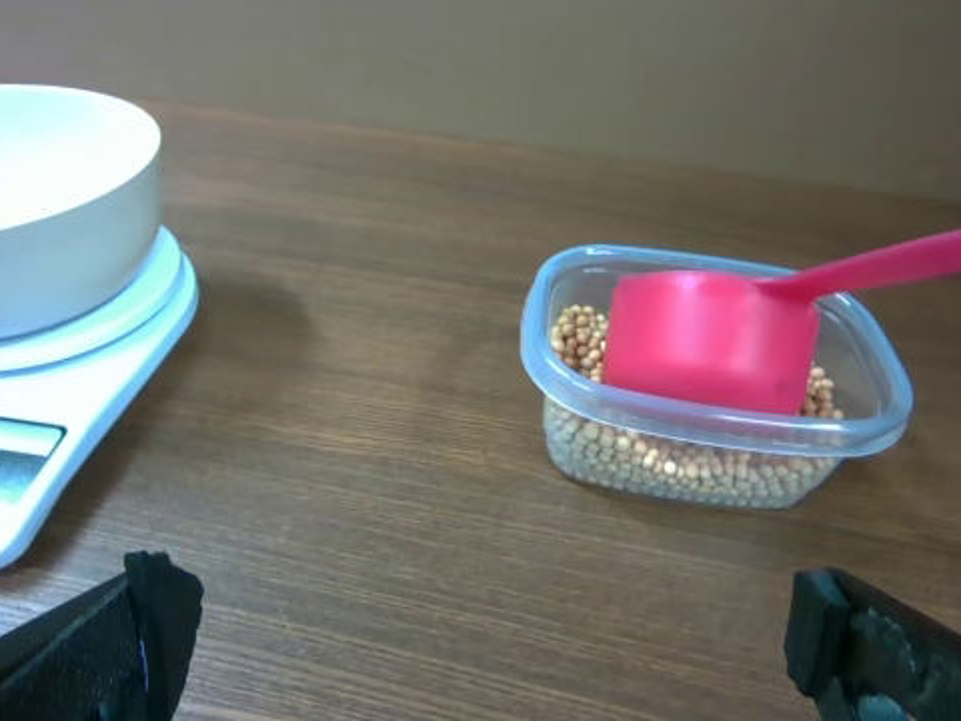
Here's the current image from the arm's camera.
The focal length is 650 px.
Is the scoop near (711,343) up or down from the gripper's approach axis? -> Down
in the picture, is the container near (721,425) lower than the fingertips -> No
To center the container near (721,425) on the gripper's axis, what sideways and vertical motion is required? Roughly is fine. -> 3 inches to the right; 2 inches down
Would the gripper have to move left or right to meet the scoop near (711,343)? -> Right
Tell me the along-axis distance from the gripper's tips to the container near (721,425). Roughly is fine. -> 5 inches
